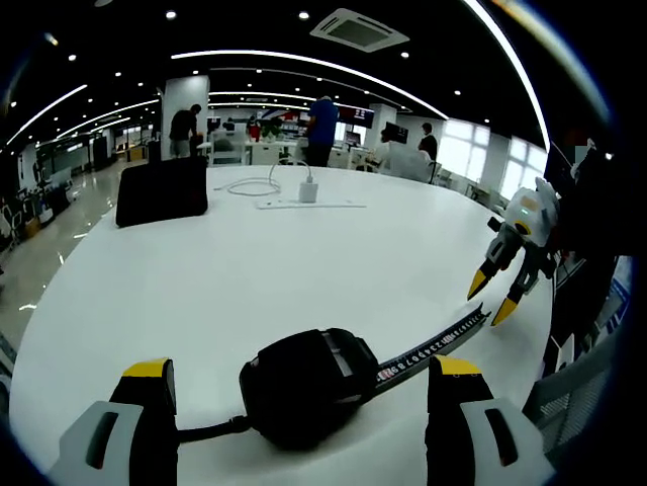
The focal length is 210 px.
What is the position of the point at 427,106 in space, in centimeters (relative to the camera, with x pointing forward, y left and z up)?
(391.8, -292.3, 382.7)

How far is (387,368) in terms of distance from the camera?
6.65 inches

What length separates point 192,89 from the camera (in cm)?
330.6

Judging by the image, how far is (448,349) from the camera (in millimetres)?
190

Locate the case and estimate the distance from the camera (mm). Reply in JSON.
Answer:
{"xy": [308, 385], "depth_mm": 89}

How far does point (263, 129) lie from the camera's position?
115.49 inches

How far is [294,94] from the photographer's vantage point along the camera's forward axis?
4771 mm

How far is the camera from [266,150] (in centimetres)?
278.9

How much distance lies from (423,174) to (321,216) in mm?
1530

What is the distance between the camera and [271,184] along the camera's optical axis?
648 millimetres

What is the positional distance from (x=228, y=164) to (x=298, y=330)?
2.825 metres

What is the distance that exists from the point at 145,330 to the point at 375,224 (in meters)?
0.467

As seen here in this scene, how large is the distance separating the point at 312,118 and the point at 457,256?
2689 millimetres

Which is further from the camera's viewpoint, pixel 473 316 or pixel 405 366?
pixel 473 316

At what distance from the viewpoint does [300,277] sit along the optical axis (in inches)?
11.02

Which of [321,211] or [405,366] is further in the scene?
[321,211]

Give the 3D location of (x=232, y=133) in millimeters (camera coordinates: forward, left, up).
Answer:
(2368, 1069, 1635)

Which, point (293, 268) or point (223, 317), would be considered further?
point (293, 268)
